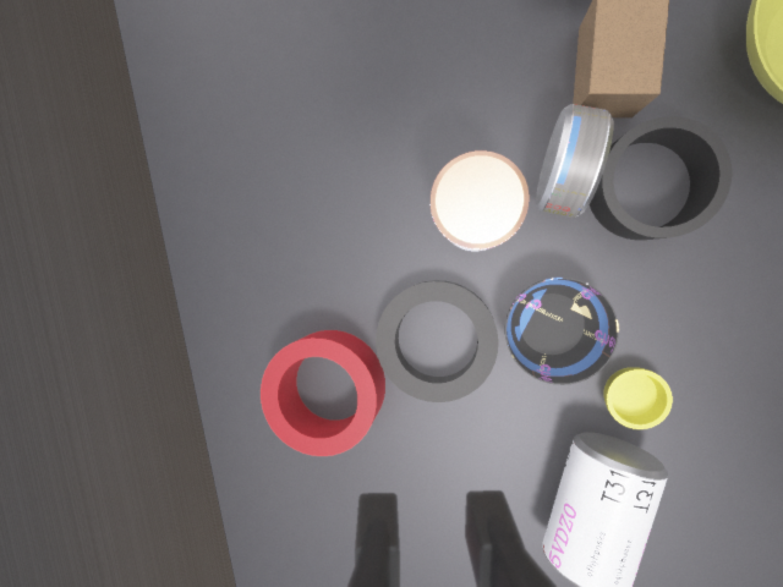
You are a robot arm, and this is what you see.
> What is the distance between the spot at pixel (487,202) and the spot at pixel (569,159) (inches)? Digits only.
3.1
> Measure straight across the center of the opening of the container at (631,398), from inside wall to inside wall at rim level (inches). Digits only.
1.8
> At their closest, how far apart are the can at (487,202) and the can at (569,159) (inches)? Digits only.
0.6
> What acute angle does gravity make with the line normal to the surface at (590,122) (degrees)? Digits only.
31
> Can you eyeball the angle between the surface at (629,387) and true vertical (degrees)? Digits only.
90
